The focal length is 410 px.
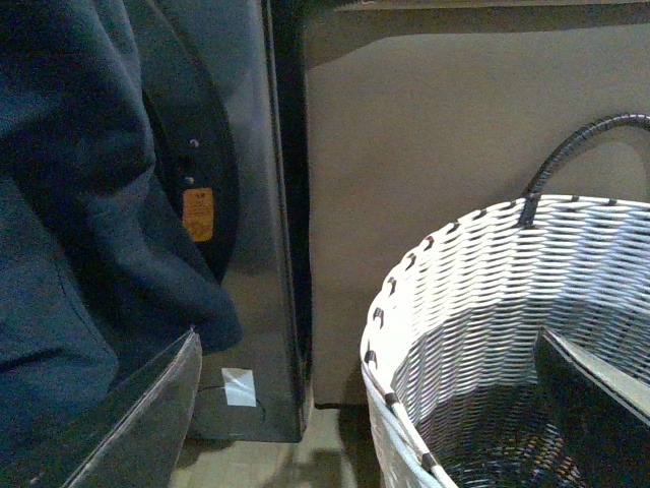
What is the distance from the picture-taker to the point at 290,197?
0.43 metres

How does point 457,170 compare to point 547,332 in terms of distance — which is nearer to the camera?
point 547,332

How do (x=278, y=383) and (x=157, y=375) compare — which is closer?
(x=157, y=375)

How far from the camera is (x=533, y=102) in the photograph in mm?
349

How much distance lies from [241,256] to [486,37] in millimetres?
311

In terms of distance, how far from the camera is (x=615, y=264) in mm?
399

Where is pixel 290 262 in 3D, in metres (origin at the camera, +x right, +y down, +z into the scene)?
(-0.038, 0.016, 0.453)

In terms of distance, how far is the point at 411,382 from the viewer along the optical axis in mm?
395

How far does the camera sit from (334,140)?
390mm

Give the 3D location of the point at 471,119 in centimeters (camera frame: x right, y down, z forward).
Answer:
(13.2, -11.6, 36.2)

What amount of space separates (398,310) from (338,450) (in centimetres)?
41.4

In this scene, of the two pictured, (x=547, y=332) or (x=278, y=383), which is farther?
(x=278, y=383)

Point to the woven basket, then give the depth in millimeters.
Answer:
(489, 285), 403 millimeters

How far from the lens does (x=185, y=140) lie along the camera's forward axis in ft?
1.25

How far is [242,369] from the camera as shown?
533 mm

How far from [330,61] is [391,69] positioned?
0.05 meters

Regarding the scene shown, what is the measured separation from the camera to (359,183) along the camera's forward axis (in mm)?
408

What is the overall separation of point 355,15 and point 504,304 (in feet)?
1.03
